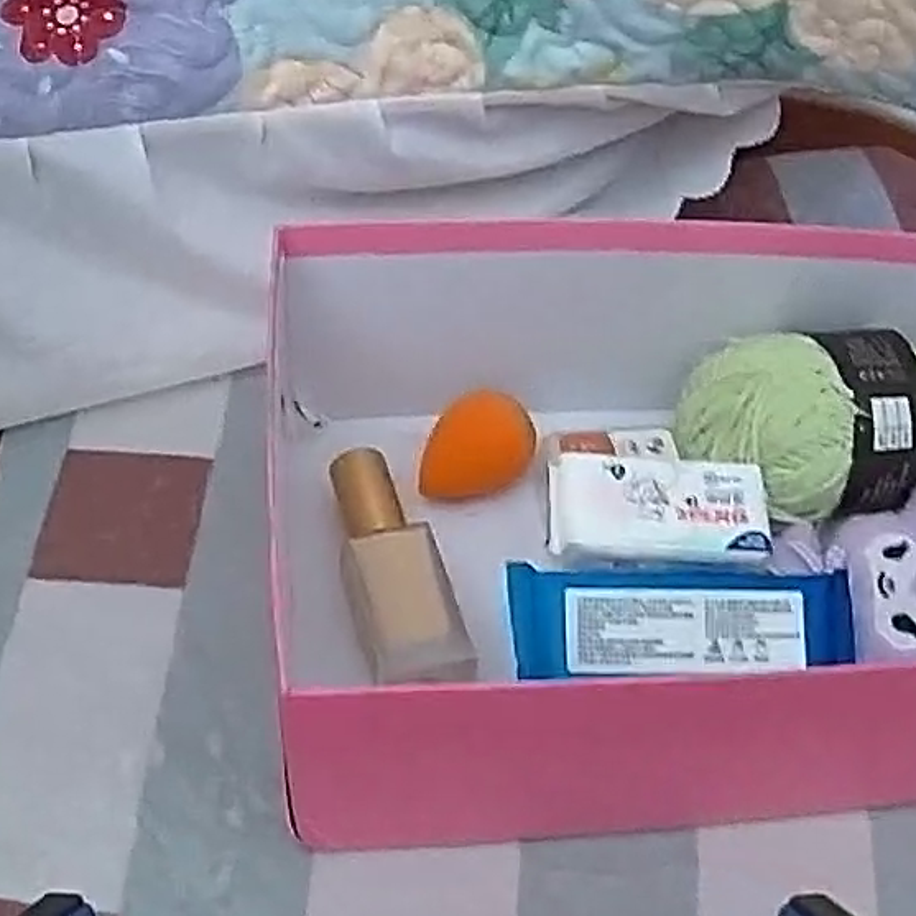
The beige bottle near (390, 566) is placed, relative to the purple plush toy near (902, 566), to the left in this shot.
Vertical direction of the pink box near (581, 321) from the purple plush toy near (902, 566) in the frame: up
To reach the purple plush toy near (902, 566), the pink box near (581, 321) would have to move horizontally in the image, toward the right.
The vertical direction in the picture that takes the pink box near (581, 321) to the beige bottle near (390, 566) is down.
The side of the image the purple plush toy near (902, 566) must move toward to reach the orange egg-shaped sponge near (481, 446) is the left.
